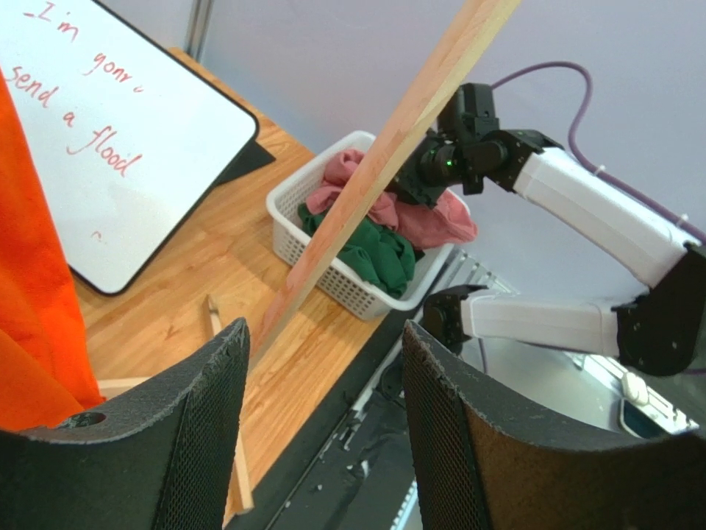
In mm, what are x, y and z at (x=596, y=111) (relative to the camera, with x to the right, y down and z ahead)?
(374, -237, 755)

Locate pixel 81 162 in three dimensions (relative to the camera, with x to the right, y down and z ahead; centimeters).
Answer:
(-34.6, -13.1, 58.7)

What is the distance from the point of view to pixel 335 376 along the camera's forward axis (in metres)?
0.67

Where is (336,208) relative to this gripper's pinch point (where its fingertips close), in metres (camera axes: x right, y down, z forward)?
(-0.004, -0.062, 0.207)

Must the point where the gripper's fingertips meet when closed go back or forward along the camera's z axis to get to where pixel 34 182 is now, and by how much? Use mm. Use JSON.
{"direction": "forward", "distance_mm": 201}

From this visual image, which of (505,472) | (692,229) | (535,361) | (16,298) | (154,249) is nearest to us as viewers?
(505,472)

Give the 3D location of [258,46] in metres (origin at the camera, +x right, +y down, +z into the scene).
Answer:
(-0.196, -0.449, 0.973)

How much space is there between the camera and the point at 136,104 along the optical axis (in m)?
0.61

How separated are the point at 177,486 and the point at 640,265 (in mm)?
497

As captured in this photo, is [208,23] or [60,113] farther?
[208,23]

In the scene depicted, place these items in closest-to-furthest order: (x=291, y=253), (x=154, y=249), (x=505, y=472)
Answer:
(x=505, y=472)
(x=154, y=249)
(x=291, y=253)

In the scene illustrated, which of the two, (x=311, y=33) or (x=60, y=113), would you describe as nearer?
(x=60, y=113)

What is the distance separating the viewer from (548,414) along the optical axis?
8.2 centimetres

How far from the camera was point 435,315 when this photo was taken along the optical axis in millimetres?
657

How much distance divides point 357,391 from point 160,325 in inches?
11.10

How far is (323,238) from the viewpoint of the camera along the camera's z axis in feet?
1.21

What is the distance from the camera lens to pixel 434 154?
64.1 cm

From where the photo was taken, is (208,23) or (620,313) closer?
(620,313)

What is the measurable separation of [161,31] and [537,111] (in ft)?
2.42

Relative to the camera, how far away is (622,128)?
29.52 inches

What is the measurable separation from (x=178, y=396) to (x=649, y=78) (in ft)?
2.69

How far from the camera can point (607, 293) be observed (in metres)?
0.89

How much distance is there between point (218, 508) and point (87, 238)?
56.2 cm

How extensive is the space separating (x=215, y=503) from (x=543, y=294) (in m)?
0.94

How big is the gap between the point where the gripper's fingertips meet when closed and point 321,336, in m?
0.56

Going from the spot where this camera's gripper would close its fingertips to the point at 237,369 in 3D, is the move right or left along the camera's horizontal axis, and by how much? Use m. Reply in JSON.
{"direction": "left", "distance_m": 0.021}

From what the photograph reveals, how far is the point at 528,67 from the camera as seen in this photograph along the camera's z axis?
2.524 feet
